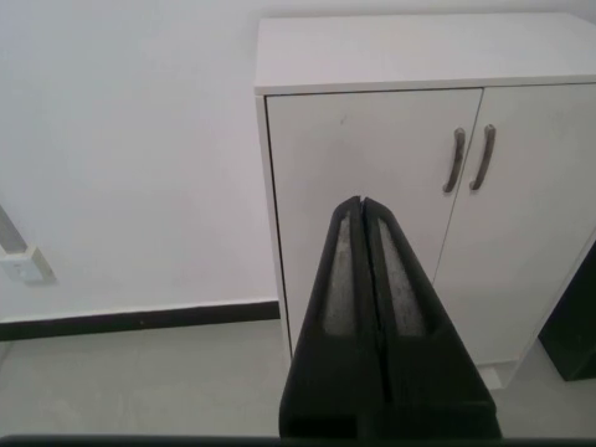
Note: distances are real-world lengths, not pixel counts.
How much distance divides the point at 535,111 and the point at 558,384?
762 millimetres

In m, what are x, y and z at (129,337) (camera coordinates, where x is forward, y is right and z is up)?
(1.025, -0.408, -0.277)

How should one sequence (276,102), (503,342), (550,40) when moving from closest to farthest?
(276,102) → (550,40) → (503,342)

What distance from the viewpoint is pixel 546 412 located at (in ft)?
2.800

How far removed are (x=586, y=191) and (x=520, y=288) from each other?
19.6 cm

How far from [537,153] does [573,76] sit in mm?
93

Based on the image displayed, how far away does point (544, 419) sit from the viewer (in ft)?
2.774

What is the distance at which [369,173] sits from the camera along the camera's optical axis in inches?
18.42

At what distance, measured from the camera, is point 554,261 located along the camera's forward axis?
59.9 cm

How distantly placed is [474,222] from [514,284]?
0.176 meters

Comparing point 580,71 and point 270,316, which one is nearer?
point 580,71

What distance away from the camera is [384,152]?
0.452 metres

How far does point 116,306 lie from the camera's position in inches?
38.82

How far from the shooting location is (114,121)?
0.693 metres

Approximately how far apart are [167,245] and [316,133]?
55.0 centimetres

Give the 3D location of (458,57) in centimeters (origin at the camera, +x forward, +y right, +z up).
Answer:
(44.7, 18.0, 18.5)

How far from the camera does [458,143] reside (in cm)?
44.7

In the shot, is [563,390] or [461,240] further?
[563,390]

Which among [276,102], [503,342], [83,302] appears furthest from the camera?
[83,302]

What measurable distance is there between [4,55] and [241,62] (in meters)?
0.335

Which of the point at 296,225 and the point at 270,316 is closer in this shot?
the point at 296,225

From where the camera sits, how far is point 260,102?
39.6cm

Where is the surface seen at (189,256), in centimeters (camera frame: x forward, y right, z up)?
(89.9, -23.2, -7.1)
